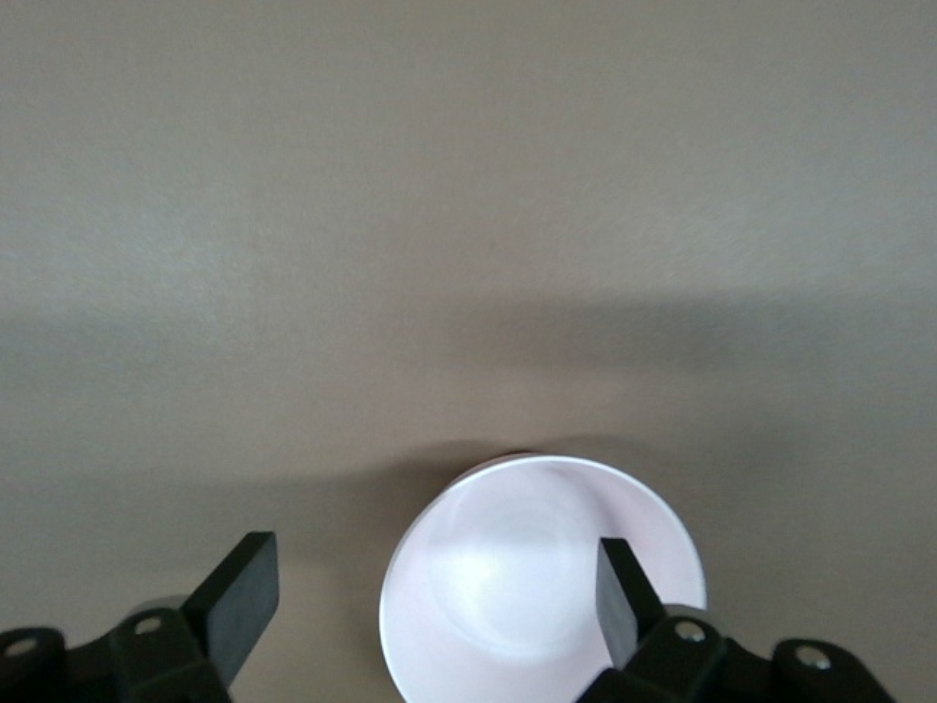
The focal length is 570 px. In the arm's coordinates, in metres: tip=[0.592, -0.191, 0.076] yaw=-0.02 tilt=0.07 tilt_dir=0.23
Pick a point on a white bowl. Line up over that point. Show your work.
White bowl: pixel (489, 621)
Spot straight below the gripper: (436, 490)
Offset right in the image: about 0.021 m
Offset up in the image: about -0.059 m
Image right, in the arm's axes = (cos(yaw), sin(yaw)) = (cos(-0.02), sin(-0.02)) = (1.000, -0.020)
Image up, in the arm's axes = (-sin(yaw), cos(yaw)) = (0.020, 1.000)
Move = offset right * image right + offset up * image up = 0.021 * (1.000, -0.020) + (-0.059) * (0.020, 1.000) = (0.020, -0.059) m
Goal = tip + move = (0.592, -0.191) + (0.020, -0.059) = (0.612, -0.250) m
Length of the move = sqrt(0.020^2 + (-0.059)^2) = 0.062 m
Already lined up (within 0.02 m)? 0.062 >= 0.02, so no
